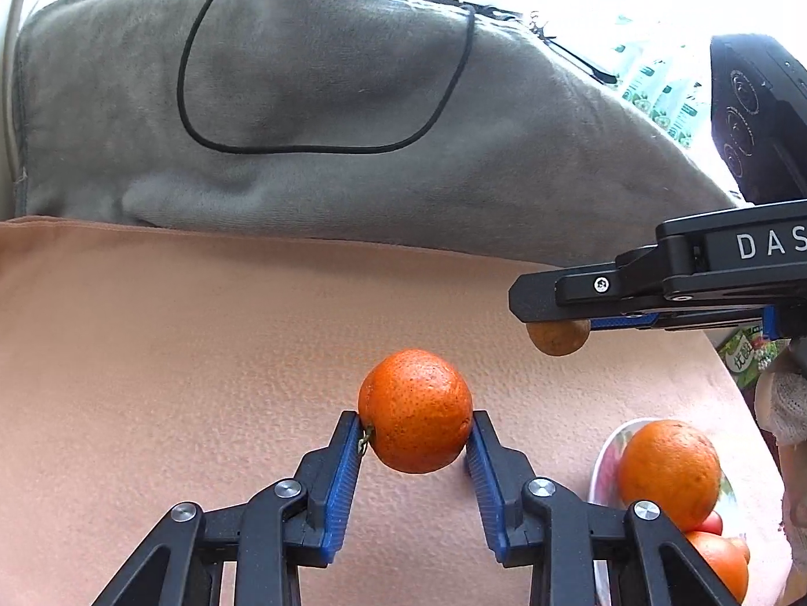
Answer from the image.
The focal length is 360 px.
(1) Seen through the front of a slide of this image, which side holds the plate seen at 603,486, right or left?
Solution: right
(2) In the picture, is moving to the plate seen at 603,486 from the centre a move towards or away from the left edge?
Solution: away from
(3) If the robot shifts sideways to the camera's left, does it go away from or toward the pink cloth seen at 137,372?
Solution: toward
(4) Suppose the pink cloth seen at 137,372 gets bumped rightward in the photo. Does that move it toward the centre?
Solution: yes
